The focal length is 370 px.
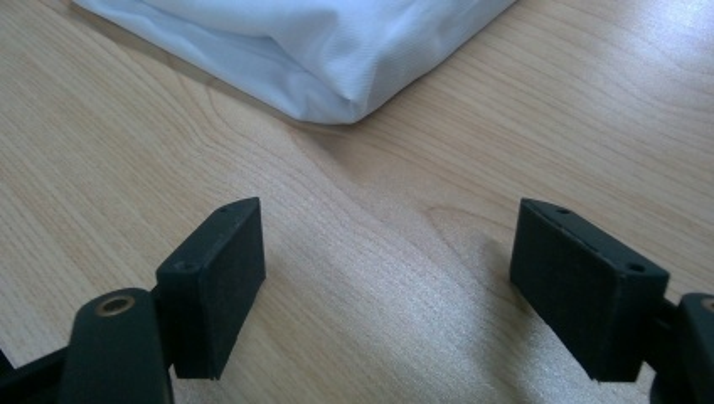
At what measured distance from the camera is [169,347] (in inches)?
2.54

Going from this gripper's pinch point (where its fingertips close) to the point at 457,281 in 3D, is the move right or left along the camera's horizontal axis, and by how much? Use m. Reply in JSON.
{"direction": "right", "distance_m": 0.020}

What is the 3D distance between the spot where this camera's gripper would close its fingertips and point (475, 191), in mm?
33

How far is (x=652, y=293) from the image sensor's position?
0.060 meters

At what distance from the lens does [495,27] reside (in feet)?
0.524

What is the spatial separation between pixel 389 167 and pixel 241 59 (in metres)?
0.065

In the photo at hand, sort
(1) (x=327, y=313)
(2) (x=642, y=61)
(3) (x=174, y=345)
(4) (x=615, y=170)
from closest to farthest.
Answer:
(3) (x=174, y=345) < (1) (x=327, y=313) < (4) (x=615, y=170) < (2) (x=642, y=61)

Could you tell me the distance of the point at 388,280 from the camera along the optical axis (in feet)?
0.339

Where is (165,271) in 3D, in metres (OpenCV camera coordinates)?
(-0.032, 0.012, 0.062)

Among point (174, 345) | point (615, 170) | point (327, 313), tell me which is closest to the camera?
point (174, 345)

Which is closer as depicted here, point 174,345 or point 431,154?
point 174,345

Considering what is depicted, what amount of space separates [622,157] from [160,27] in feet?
0.574

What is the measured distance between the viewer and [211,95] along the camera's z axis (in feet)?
0.457

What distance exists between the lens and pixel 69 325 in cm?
9.7

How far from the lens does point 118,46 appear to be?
0.154m

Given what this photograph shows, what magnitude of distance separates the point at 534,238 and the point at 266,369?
7.2cm

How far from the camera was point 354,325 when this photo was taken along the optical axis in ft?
0.319

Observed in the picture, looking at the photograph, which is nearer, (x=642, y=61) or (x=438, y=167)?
(x=438, y=167)

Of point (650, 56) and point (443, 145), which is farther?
point (650, 56)

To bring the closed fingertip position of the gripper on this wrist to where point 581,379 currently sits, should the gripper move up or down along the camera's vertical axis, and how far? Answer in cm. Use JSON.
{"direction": "down", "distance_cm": 3.6}

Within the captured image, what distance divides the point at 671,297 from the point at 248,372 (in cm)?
11.6

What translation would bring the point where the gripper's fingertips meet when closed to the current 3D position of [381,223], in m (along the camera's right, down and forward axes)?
(-0.001, -0.002, 0.000)

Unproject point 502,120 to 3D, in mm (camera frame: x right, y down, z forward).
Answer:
(54, -30, 133)

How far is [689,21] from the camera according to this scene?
0.531ft

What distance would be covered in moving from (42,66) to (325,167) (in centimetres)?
12.8

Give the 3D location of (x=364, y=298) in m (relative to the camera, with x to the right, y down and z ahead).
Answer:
(0.003, 0.026, 0.101)

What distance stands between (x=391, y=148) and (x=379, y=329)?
60mm
